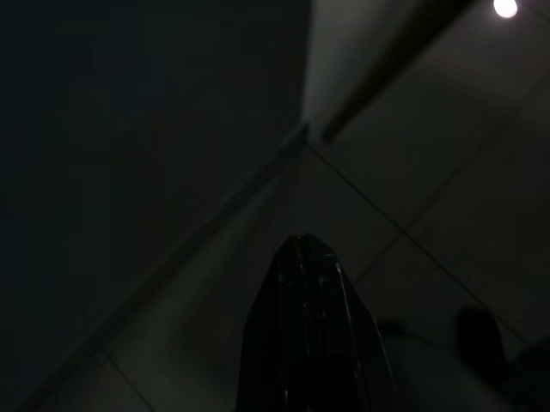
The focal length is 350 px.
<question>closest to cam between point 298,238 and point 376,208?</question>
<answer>point 298,238</answer>
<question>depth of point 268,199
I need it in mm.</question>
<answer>about 653 mm</answer>
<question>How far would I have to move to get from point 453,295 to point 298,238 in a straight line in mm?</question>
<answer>about 636 mm</answer>
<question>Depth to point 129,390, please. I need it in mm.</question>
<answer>about 638 mm</answer>
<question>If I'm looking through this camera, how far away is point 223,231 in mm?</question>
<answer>about 644 mm</answer>
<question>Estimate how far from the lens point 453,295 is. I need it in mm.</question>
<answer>about 627 mm</answer>
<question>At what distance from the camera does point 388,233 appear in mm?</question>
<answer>about 651 mm</answer>
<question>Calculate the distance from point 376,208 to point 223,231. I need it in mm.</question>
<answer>about 294 mm</answer>
